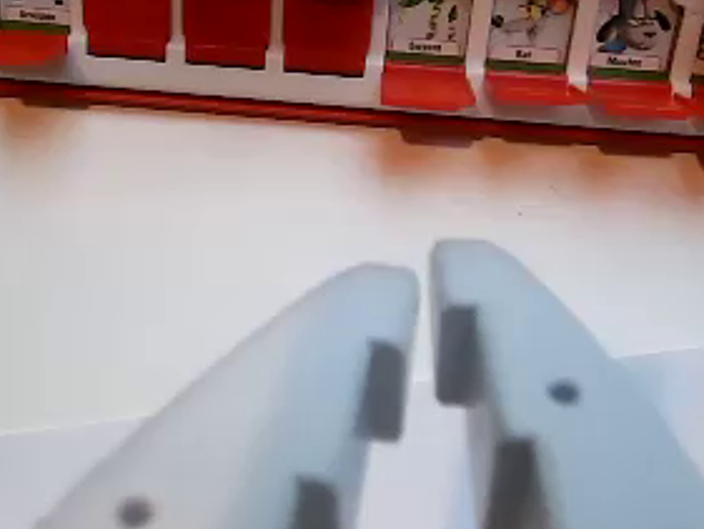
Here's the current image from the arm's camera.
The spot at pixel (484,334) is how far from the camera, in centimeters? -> 8.9cm
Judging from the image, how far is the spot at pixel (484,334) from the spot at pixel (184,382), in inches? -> 7.2in
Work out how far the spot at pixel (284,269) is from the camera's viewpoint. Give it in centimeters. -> 27.1cm
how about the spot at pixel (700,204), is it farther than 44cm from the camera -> no
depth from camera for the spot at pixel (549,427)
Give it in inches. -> 3.0in
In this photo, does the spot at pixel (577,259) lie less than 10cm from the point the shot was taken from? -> no
